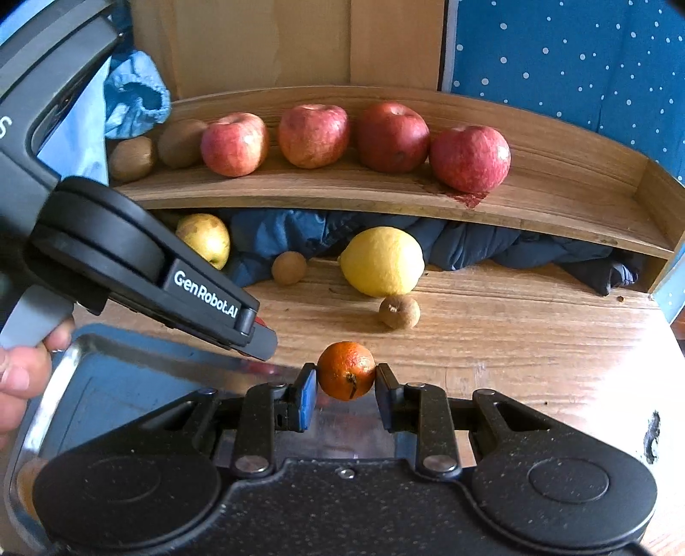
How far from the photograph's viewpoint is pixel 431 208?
0.238 metres

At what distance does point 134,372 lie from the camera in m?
0.199

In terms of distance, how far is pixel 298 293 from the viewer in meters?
0.261

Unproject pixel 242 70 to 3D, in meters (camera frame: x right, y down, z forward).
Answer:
(-0.113, -0.242, 0.269)

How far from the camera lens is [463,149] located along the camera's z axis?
21.5cm

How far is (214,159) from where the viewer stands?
23.7cm

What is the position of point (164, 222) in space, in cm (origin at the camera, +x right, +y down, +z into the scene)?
(-19.2, -7.6, 29.1)

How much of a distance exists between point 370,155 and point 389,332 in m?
0.148

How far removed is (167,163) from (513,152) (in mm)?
365

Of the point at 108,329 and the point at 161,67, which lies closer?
the point at 108,329

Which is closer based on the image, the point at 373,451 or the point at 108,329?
the point at 373,451

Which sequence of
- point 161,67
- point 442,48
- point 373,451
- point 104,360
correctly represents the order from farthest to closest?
point 161,67 → point 442,48 → point 104,360 → point 373,451

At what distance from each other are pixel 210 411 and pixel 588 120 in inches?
16.57

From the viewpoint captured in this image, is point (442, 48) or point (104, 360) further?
point (442, 48)

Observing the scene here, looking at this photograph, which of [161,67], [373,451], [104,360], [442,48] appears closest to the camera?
[373,451]

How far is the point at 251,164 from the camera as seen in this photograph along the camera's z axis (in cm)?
25.1

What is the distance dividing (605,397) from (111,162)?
52.1cm

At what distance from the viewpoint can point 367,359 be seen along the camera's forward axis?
14.0 centimetres

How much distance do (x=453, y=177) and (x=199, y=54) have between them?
0.995ft

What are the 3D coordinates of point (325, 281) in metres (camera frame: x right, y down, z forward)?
(-0.018, -0.012, 0.271)

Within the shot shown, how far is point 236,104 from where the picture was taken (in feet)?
0.909

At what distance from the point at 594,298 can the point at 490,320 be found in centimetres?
13.9

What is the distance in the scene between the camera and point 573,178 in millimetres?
283
